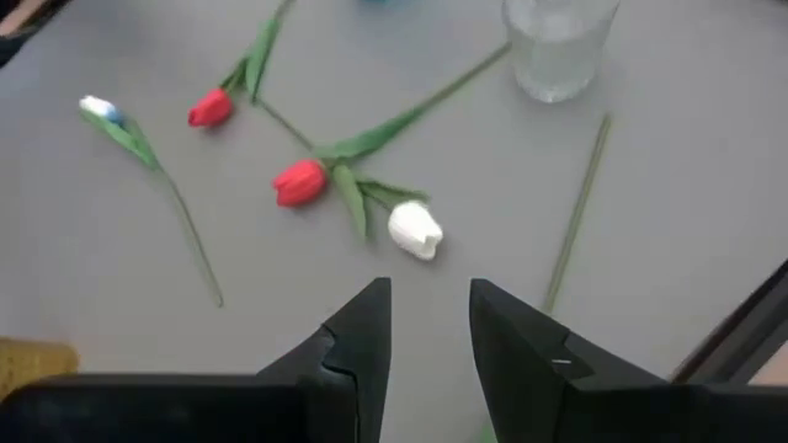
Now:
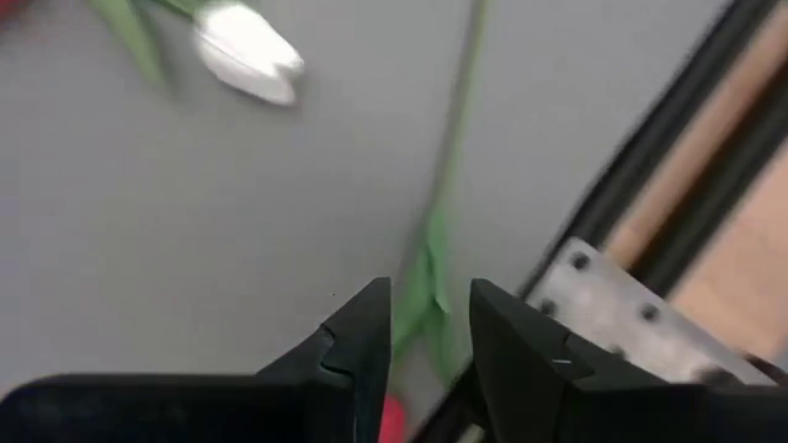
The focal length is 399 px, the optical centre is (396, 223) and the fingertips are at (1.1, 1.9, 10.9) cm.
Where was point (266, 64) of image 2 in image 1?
[422, 236]
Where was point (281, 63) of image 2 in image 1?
[430, 235]
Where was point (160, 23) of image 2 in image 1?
[373, 213]
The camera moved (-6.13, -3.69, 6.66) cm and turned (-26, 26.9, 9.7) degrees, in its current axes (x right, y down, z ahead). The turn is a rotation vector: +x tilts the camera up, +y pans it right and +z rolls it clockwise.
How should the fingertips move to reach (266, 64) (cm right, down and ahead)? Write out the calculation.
Match in image 1: (422, 236)
Lens distortion: small
With the camera's turn undone = (422, 236) rotated by (26, -26.9, -9.7) degrees = (199, 46)
Parallax in x = 199 - 266 = -67 px
Pixels from centre = 199 - 396 = -197 px
Depth = (focal length × move right - pixels from centre × move ahead) / parallax = (399 × (-6.13) - (-197) × 6.66) / (-67) = (-2445.87 - (-1312.02)) / (-67) = -1133.85 / (-67) = 16.9 cm
Right of the camera = (x - centre x) × depth / focal length = (266 - 396) × 16.9 / 399 = -5.5 cm
Down from the camera = (y - centre y) × depth / focal length = (64 - 223) × 16.9 / 399 = -6.7 cm
From the fingertips = (right, down, depth) - fingertips = (-5.5, -6.7, 16.9) - (1.1, 1.9, 10.9) = (-6.6, -8.6, 6.0) cm
Between the fingers? no
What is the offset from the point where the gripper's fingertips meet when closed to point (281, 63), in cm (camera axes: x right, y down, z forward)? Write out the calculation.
Match in image 1: (430, 235)
Lens distortion: small
With the camera's turn undone = (430, 235) rotated by (26, -26.9, -9.7) degrees = (209, 44)
Parallax in x = 209 - 281 = -72 px
Pixels from centre = 209 - 396 = -187 px
Depth = (focal length × move right - pixels from centre × move ahead) / parallax = (399 × (-6.13) - (-187) × 6.66) / (-72) = (-2445.87 - (-1245.42)) / (-72) = -1200.45 / (-72) = 16.7 cm
Right of the camera = (x - centre x) × depth / focal length = (281 - 396) × 16.7 / 399 = -4.8 cm
Down from the camera = (y - centre y) × depth / focal length = (63 - 223) × 16.7 / 399 = -6.7 cm
From the fingertips = (right, down, depth) - fingertips = (-4.8, -6.7, 16.7) - (1.1, 1.9, 10.9) = (-5.9, -8.6, 5.8) cm
Between the fingers? no
